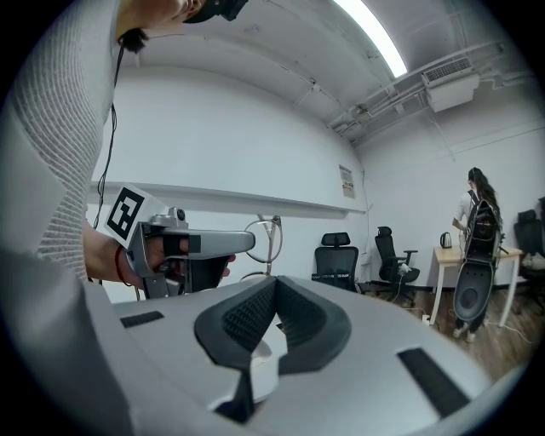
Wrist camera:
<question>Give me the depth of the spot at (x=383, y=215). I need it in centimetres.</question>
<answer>Its depth is about 204.5cm.</answer>
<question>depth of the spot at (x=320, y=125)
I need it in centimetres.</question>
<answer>It's 195.4cm away.</answer>
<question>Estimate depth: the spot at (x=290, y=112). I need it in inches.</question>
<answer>It's 62.9in away.</answer>
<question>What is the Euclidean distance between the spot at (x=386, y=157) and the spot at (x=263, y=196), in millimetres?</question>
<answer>Straight line: 2638mm.</answer>
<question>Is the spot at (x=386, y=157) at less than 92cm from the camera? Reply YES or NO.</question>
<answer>NO</answer>
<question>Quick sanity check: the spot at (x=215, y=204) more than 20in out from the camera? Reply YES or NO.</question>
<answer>YES</answer>
